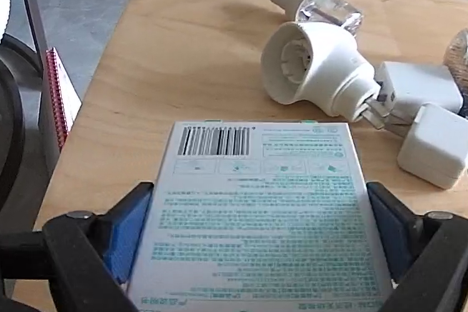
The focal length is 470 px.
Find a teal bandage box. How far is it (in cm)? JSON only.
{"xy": [259, 214], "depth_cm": 13.1}
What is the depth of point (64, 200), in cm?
23.2
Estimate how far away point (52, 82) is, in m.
0.593
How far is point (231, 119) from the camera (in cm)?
29.2
